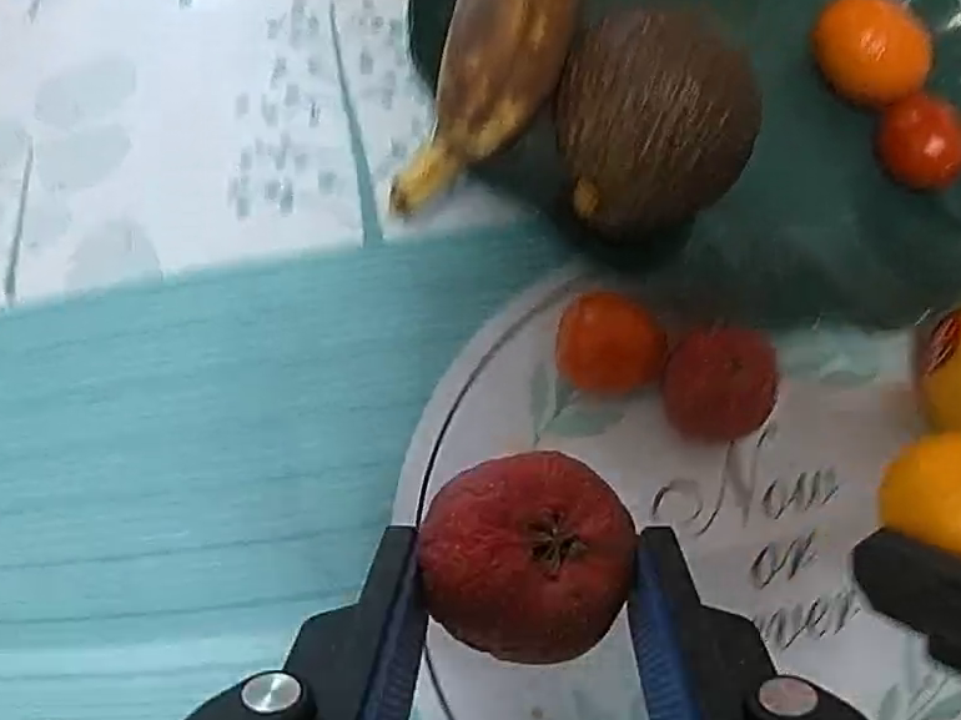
With the green plate at (815, 236) as the reference, the red fruit at (523, 545) lies to the left in the picture.
Horizontal move in the image needed to bring the long brown fruit at (509, 33) to the green plate at (815, 236): right.
the depth move for the long brown fruit at (509, 33) to reach the red fruit at (523, 545), relative to the camera, is closer
Pushing the red fruit at (523, 545) to the green plate at (815, 236) moves it, in depth from the camera, farther
